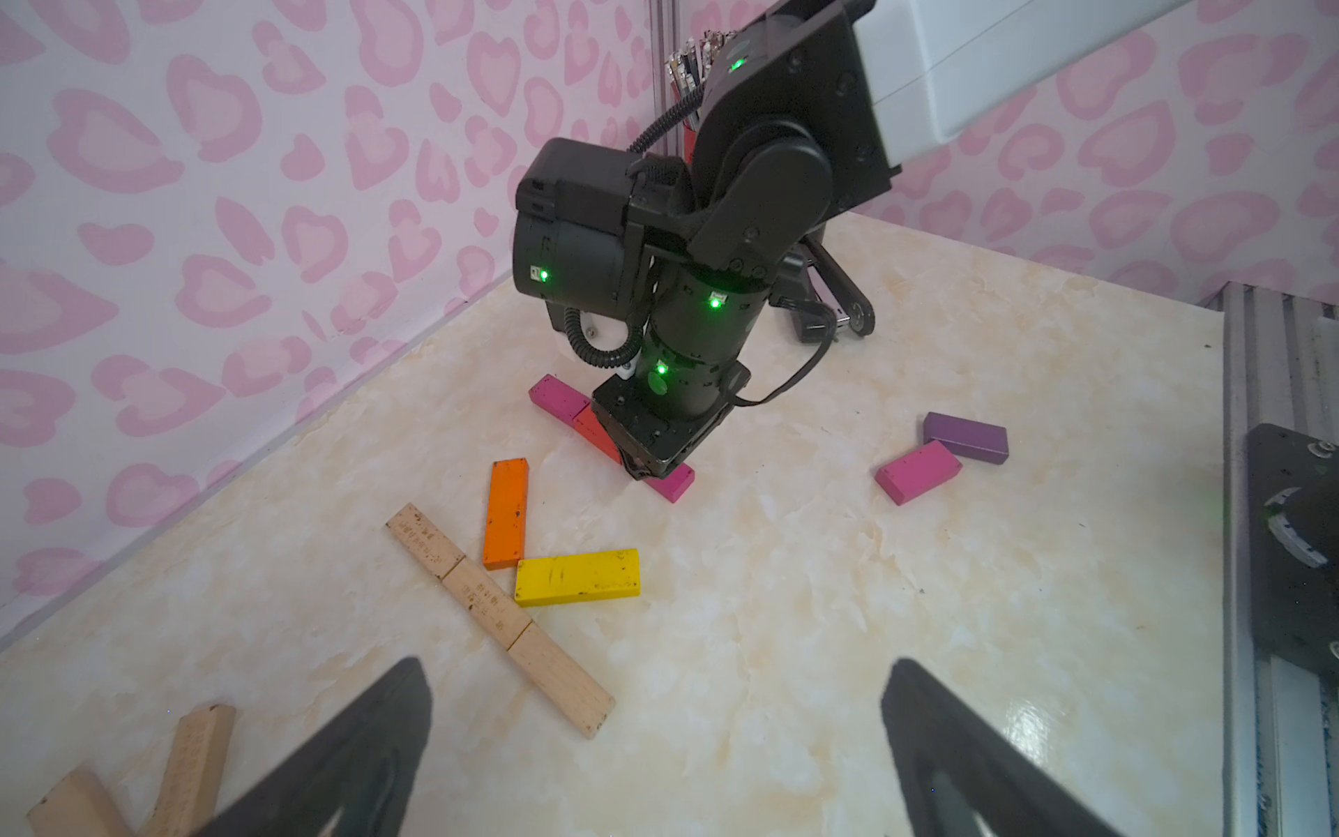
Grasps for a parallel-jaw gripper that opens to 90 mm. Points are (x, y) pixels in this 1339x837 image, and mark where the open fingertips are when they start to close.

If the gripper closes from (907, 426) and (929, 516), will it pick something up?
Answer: Yes

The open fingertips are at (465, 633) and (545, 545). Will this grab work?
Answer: Yes

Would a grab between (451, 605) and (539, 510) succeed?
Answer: Yes

